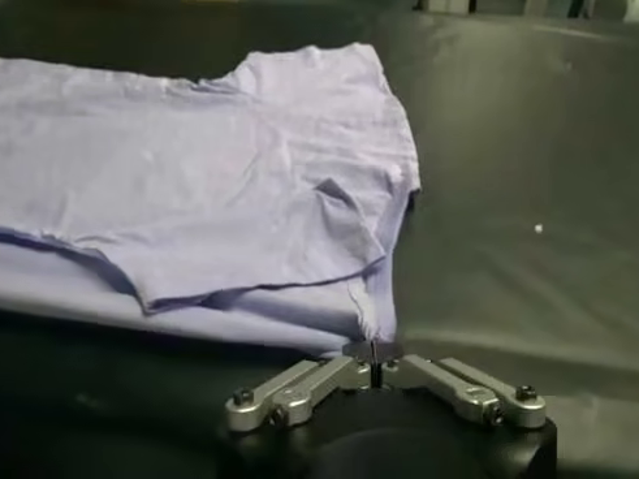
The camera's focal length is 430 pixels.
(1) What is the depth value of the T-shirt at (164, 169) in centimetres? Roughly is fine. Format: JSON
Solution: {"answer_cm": 36}
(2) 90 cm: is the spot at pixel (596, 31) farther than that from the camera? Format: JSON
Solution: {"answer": false}
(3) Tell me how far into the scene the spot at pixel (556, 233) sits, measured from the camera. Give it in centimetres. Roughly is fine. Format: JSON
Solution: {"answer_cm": 30}
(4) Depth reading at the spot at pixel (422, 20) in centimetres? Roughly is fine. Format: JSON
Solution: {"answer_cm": 56}
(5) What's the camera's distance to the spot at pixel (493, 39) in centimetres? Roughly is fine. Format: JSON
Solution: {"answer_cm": 52}
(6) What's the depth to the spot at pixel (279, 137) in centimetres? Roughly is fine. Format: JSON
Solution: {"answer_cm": 37}
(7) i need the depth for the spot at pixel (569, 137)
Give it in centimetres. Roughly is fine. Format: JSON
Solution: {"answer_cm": 38}
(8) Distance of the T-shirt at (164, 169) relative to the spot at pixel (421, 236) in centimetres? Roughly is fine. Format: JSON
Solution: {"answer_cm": 21}
